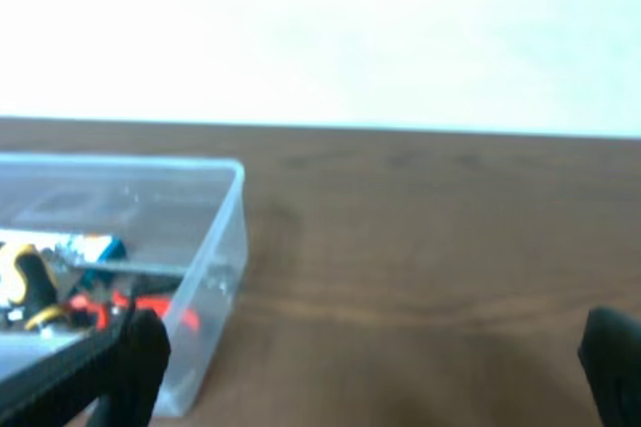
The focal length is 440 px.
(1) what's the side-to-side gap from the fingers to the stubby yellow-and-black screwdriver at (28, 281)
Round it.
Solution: 24 centimetres left
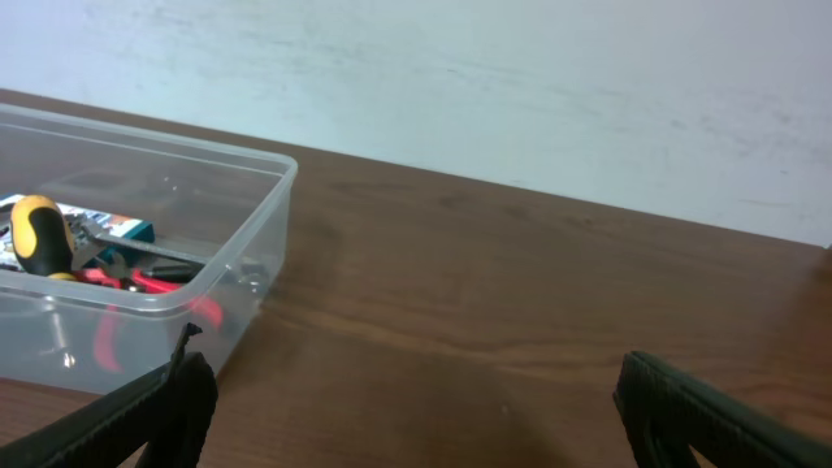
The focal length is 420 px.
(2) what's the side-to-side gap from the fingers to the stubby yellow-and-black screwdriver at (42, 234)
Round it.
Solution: 24 centimetres left
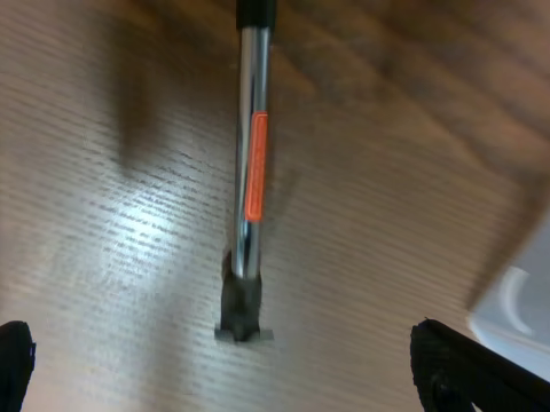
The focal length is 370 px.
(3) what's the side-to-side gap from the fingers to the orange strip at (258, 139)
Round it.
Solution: 1 centimetre right
